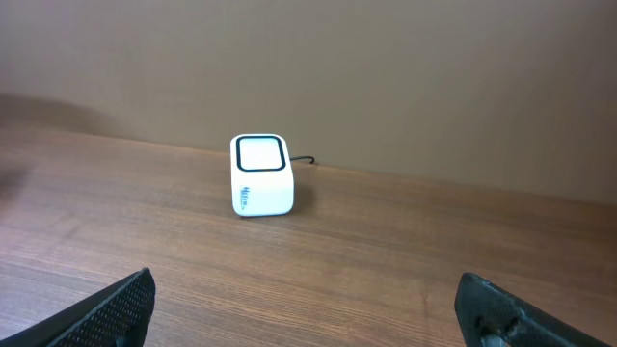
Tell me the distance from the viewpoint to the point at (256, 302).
32.0 cm

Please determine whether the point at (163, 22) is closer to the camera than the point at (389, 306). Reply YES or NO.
NO

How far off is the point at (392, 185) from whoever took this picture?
57.8 cm

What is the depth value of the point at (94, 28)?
62.8 cm

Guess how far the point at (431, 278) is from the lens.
36.6 cm

